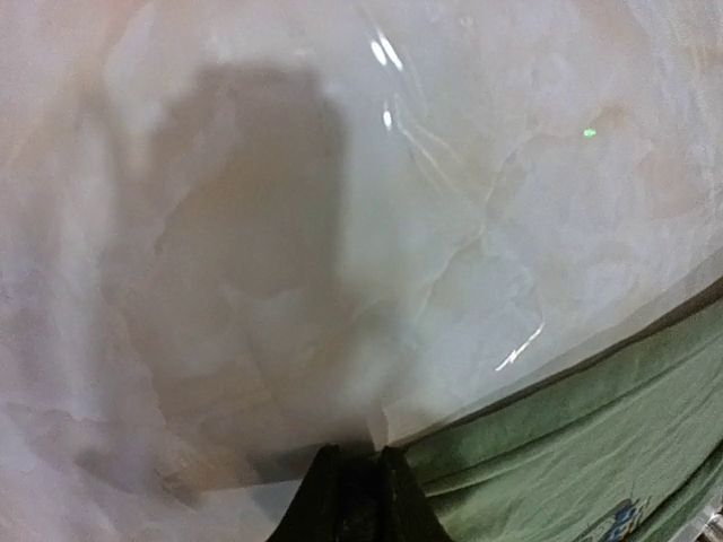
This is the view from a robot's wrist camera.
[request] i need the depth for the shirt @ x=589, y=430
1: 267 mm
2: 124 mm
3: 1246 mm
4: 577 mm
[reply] 2
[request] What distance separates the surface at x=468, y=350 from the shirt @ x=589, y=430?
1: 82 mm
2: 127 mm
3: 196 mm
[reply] 1
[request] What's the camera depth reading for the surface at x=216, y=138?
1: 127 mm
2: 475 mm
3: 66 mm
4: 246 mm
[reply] 3
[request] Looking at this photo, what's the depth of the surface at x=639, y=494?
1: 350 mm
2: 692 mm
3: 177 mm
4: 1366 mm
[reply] 3
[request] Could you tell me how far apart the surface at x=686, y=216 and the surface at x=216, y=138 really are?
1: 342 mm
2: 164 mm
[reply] 2
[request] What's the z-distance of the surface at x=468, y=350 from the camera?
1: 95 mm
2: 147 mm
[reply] 1
